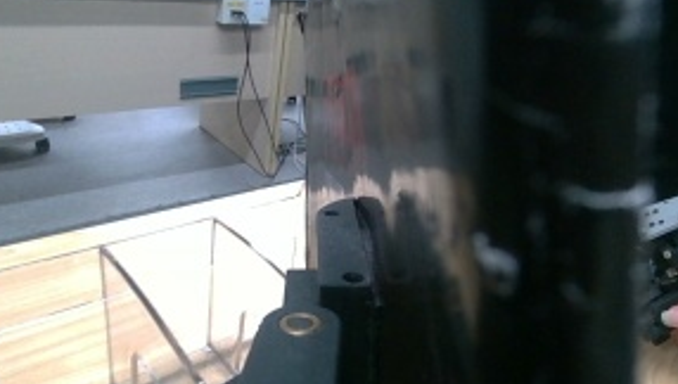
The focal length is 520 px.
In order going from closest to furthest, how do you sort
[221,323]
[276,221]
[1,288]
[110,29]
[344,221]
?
[344,221] → [1,288] → [221,323] → [276,221] → [110,29]

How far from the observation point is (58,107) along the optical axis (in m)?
1.421

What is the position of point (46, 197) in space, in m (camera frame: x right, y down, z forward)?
(-0.929, 0.019, 1.589)

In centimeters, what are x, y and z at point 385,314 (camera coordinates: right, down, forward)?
(0.8, 2.1, 8.7)

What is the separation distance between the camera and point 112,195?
167.8 cm

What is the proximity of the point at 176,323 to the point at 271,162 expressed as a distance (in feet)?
5.275

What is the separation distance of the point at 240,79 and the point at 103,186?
0.592 m

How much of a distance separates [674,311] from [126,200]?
1569 mm

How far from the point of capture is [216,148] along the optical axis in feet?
7.070

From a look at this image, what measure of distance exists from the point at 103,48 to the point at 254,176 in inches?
28.74

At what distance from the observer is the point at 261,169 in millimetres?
2010

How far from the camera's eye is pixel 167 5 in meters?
1.490

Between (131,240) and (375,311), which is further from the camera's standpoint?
(131,240)

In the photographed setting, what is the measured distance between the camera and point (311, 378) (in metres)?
0.063

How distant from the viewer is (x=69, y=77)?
1405 mm

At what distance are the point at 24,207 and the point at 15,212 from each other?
0.037 m

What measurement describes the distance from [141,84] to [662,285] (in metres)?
1.453

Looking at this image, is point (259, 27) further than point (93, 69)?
Yes

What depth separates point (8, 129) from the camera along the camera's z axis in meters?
1.712

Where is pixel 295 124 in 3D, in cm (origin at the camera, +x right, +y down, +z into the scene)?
(-19.5, -29.6, 227.9)

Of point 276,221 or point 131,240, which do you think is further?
point 276,221

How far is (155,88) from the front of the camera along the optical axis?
1.578m

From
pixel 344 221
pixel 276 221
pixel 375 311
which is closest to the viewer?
pixel 375 311
